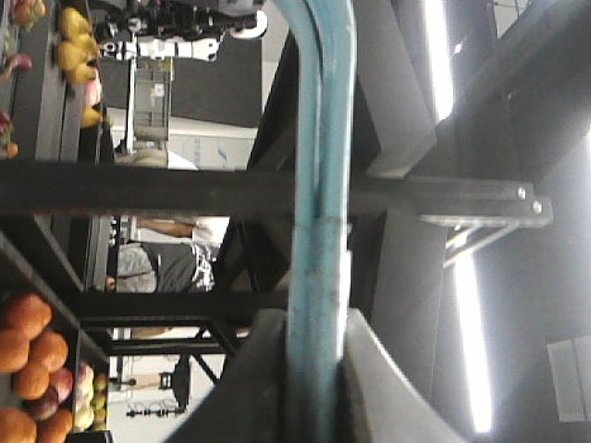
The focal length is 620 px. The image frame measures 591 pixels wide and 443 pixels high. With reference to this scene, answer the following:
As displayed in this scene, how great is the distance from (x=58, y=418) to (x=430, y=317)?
0.95m

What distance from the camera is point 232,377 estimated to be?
9.0 centimetres

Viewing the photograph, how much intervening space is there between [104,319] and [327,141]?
1.77 m

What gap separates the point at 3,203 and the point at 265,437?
895mm

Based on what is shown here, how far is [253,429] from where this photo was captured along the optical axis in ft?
0.26

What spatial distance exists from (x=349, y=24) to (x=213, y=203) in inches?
32.50

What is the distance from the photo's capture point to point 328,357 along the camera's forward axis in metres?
0.11

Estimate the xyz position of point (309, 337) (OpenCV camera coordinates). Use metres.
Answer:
(0.002, 0.017, 0.093)

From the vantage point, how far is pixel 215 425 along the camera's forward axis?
7.9 centimetres

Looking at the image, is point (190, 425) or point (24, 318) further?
point (24, 318)

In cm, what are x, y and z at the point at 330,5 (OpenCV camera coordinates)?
(0.5, -3.2, 9.2)

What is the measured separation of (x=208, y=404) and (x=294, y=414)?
1.6cm

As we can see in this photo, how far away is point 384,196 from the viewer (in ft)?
3.10

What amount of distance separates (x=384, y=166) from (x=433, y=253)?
0.556 feet

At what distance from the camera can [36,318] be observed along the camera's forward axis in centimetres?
123.9

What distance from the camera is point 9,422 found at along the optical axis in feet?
3.76

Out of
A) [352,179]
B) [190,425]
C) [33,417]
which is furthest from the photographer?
[33,417]

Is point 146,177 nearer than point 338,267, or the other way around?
point 338,267

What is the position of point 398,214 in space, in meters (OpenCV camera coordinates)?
(0.158, -0.011, 0.952)

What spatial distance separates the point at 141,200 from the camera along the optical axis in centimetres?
90.4

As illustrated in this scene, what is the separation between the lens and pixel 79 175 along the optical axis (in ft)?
2.91

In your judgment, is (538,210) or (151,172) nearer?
(151,172)

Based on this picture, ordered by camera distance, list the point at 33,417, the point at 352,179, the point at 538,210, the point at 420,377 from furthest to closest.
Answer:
the point at 33,417
the point at 420,377
the point at 538,210
the point at 352,179
